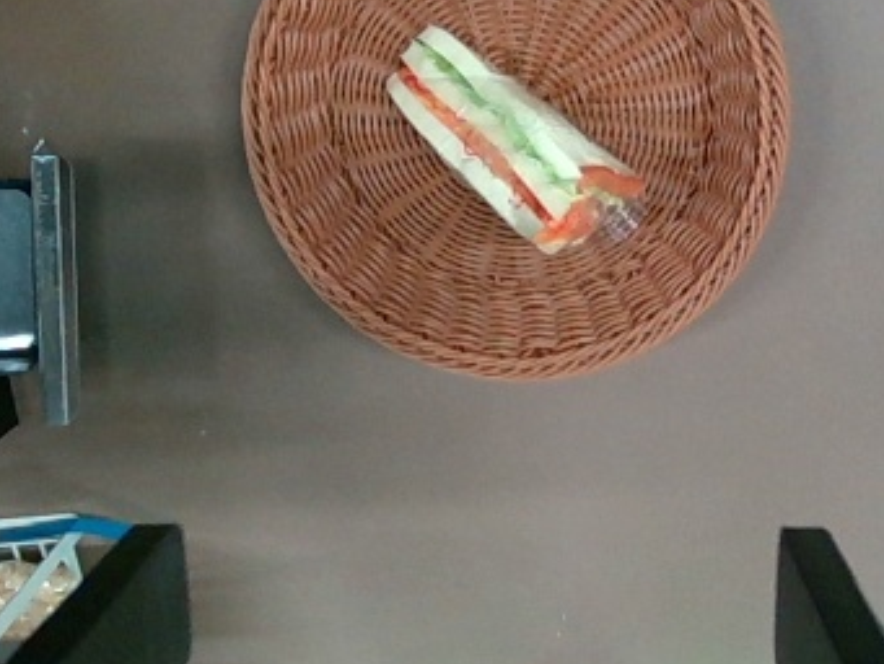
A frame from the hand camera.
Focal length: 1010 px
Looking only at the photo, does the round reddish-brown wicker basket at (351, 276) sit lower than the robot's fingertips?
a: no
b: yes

a

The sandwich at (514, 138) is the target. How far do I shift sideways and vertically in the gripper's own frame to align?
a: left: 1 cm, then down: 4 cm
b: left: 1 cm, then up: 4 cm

b

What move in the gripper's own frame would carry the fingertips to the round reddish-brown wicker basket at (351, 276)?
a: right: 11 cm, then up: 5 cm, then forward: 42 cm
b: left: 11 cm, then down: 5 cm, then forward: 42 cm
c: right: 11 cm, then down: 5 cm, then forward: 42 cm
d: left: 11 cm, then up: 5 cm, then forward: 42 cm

b

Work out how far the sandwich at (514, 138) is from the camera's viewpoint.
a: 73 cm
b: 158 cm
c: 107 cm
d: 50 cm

d

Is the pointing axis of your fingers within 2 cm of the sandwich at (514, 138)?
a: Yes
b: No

b

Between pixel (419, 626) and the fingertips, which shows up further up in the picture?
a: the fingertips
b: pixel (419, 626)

a

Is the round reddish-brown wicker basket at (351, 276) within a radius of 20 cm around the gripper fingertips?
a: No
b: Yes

a

